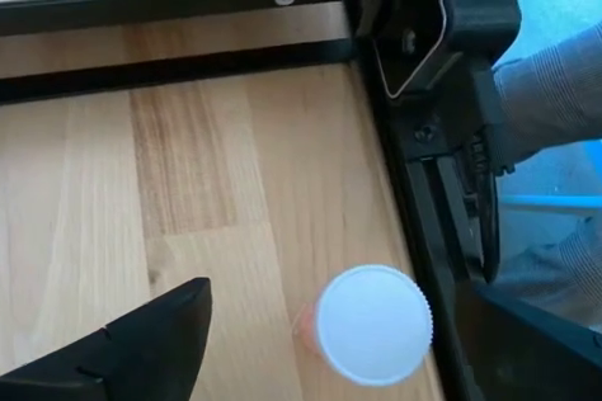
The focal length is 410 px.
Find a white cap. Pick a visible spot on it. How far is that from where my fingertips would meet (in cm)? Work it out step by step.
Where the fingertips would meet: pixel (332, 304), depth ≈ 11.0 cm
White cap: pixel (374, 315), depth ≈ 8.8 cm
Forward = object depth − fingertip depth = 8.8 − 11.0 = -2.2 cm
Right of the fingertips ≈ 0.7 cm
Down from the fingertips ≈ -0.1 cm
Distance = √(forward² + right² + down²) = √((-2.2)² + 0.7² + (-0.1)²) = 2.3 cm
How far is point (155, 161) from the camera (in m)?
0.158
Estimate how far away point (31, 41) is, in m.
0.164
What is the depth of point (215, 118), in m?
0.164
